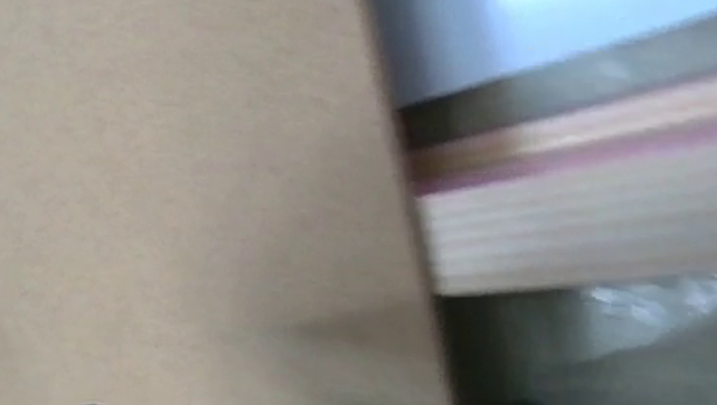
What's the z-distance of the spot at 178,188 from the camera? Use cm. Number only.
18.0
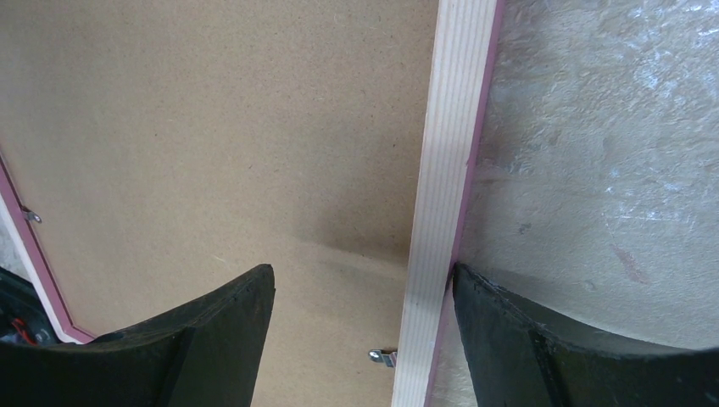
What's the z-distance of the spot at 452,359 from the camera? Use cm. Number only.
17.3
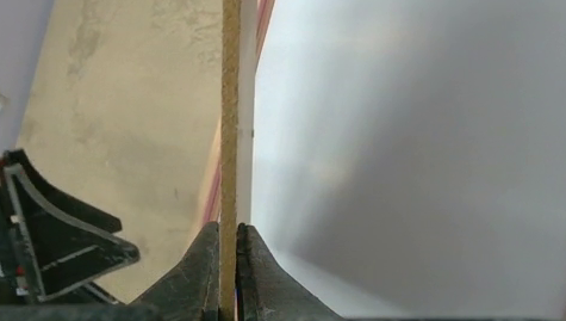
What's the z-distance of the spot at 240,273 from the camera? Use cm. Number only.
10.1
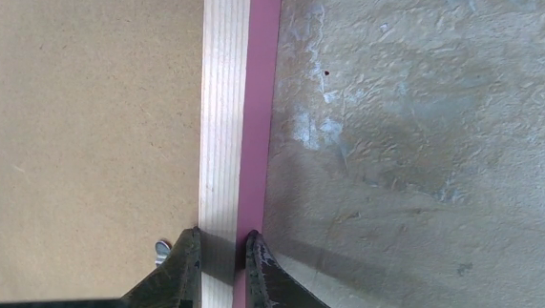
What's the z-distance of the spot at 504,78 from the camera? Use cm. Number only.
11.0
